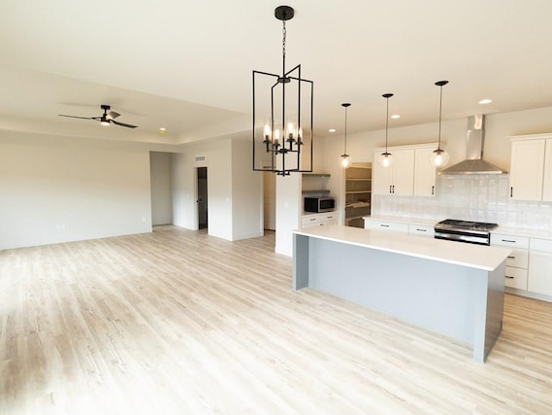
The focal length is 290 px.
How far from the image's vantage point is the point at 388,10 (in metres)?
1.93

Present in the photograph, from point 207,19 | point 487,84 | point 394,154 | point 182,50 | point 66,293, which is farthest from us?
point 394,154

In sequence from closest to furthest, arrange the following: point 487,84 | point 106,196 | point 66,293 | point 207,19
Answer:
point 207,19 → point 487,84 → point 66,293 → point 106,196

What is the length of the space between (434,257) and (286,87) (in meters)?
2.61

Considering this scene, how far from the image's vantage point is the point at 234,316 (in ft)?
11.5

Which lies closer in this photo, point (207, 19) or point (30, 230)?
point (207, 19)

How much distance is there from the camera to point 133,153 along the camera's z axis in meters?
8.57

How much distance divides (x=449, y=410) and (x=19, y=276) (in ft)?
20.6

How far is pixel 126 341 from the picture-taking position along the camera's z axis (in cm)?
298

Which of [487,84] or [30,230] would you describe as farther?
[30,230]

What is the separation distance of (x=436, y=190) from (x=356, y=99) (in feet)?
8.08

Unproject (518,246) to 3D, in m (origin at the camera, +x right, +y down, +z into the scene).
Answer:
(3.41, 0.55, 4.00)

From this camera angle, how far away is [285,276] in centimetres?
493

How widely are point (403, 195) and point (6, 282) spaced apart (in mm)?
7082

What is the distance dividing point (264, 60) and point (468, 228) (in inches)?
151

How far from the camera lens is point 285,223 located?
637 centimetres

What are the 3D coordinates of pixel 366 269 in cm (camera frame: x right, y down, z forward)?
(116, 80, 369)

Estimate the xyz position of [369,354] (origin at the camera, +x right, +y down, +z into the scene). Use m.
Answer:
(0.88, 1.38, 2.71)

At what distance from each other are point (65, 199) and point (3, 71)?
475 cm

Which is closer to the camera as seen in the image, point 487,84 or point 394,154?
point 487,84

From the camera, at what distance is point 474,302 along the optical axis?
283cm

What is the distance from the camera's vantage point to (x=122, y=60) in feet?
9.14

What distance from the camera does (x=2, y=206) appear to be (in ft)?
22.2
